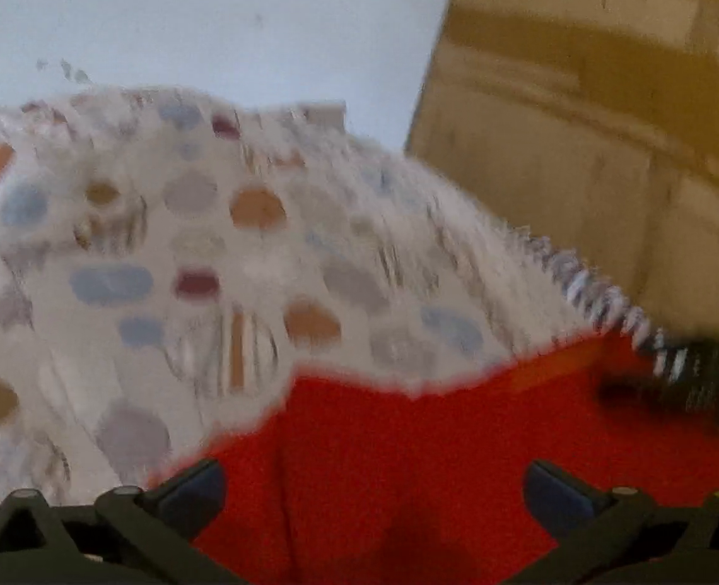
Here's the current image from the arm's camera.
How far off is point 460,100 from whoever took this picture (inches)? Answer: Depth: 53.9 inches.
How far off is point 5,488 from whoever took this picture (inches)? Answer: Depth: 6.6 inches.
How far off is point 561,117 from whoever took this picture (inches)? Answer: Depth: 41.4 inches.
How far off is point 621,226 from whoever took this picture (inches)? Answer: Depth: 36.4 inches.
